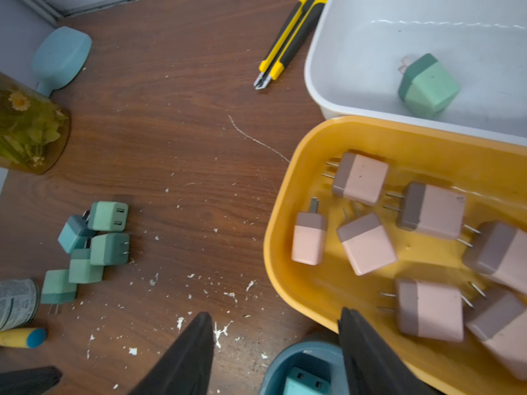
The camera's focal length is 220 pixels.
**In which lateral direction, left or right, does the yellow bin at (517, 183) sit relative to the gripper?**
From what I can see, right.

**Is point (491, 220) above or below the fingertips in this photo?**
In the photo, point (491, 220) is above the fingertips.

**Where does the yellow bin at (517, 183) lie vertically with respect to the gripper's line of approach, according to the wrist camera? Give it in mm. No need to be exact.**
Around 19 mm up, I think.

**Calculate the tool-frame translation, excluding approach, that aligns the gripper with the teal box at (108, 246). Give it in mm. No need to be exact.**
Aligning the claw with the teal box at (108, 246) in the end effector's frame takes 238 mm to the left and 116 mm down.

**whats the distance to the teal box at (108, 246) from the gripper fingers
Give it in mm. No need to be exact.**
Close to 330 mm.

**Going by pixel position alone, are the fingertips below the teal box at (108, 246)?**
Yes.

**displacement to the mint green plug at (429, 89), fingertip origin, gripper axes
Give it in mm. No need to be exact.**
147 mm to the right, 81 mm up and 166 mm forward in the hand's frame.

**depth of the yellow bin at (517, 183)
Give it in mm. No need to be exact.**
Its depth is about 178 mm.

